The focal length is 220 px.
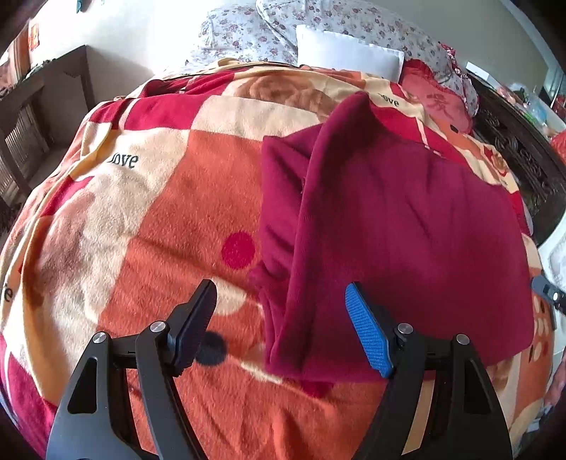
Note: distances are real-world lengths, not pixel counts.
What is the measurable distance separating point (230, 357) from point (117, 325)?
0.090 metres

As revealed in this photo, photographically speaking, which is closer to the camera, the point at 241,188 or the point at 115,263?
the point at 115,263

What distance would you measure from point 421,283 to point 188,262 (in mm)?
187

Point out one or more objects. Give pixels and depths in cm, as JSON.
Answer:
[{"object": "patterned blanket", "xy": [170, 212], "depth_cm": 17.5}, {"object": "dark red garment", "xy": [407, 226], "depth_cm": 16.7}]

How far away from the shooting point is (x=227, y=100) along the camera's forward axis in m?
0.225

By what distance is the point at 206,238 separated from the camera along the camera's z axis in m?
0.173

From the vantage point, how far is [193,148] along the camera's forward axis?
0.211 meters

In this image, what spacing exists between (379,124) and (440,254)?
0.144 meters

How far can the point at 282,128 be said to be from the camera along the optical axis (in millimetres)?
215

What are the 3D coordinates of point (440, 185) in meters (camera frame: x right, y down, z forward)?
(0.175, -0.051, 0.187)

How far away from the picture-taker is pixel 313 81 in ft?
1.001

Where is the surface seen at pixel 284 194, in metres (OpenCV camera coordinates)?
(0.003, -0.029, 0.169)

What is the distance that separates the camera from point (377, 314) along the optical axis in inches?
3.26

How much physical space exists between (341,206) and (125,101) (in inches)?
13.28

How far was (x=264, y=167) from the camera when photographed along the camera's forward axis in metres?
0.180

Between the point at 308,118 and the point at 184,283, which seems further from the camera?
the point at 308,118

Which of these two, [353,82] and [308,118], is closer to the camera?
[308,118]

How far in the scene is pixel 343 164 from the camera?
0.172 m
